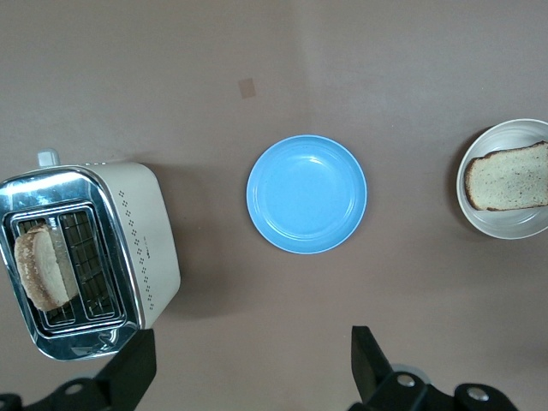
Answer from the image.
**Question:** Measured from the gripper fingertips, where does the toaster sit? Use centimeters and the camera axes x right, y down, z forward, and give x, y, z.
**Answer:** [-19.8, -6.1, 23.4]

